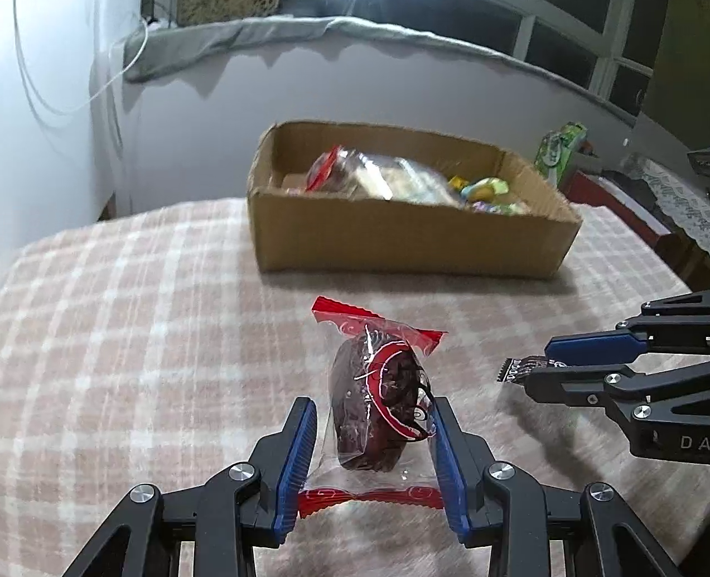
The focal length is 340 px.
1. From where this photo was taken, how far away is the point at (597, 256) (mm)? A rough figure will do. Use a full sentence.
Along the camera's viewing axis, the point at (597, 256) is 321 millimetres out.
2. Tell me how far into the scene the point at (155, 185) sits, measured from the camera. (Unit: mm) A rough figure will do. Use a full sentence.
Along the camera's viewing axis, the point at (155, 185) is 633 millimetres out.
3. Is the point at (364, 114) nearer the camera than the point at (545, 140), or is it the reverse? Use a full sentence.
Of the point at (364, 114) and the point at (545, 140), the one in front from the camera's view is the point at (364, 114).
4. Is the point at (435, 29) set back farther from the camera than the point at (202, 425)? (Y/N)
Y.
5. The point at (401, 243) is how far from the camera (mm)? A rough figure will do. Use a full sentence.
The z-distance from the camera to the point at (401, 243) is 227 millimetres.
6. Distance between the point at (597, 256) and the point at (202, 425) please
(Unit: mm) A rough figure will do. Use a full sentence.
A straight line from the point at (597, 256) to the point at (202, 425) would be 405 millimetres long.
